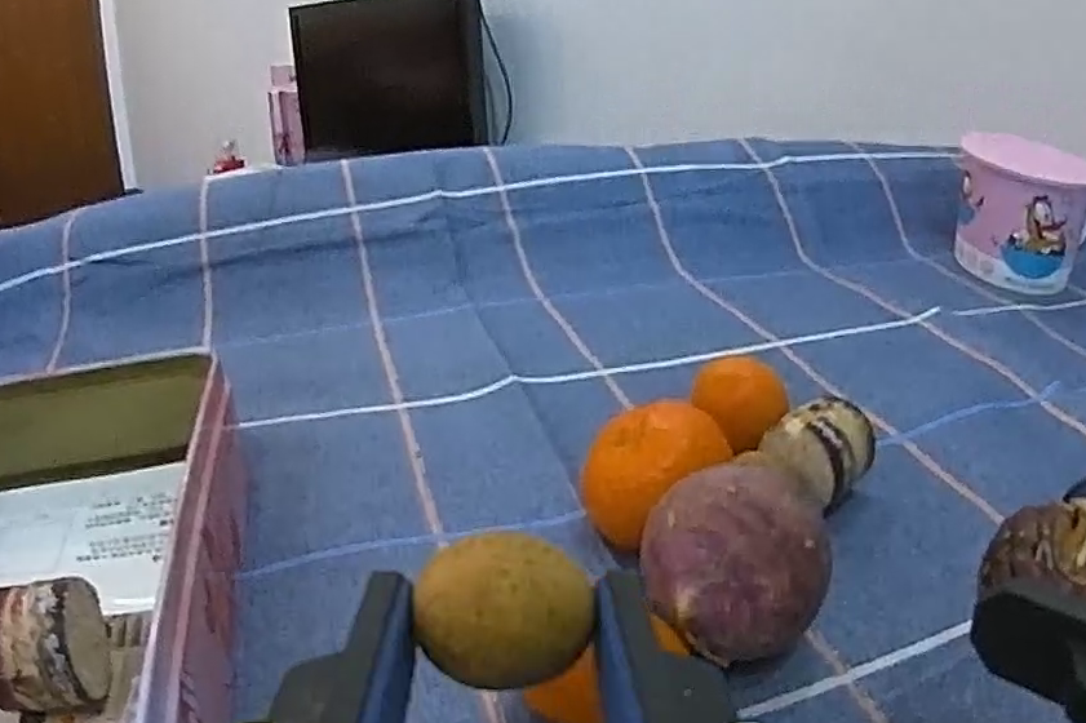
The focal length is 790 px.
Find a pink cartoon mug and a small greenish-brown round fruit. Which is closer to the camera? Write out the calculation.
Pink cartoon mug: pixel (1023, 212), depth: about 39.7 cm
Small greenish-brown round fruit: pixel (504, 607), depth: about 10.7 cm
Depths: 10.7 < 39.7
Closer to the camera: small greenish-brown round fruit
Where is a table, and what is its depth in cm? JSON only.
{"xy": [395, 289], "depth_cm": 42.3}
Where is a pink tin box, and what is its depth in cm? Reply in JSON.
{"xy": [194, 468], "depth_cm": 20.3}
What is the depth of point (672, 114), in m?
1.430
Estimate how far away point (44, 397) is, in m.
0.260
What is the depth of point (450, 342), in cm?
37.3
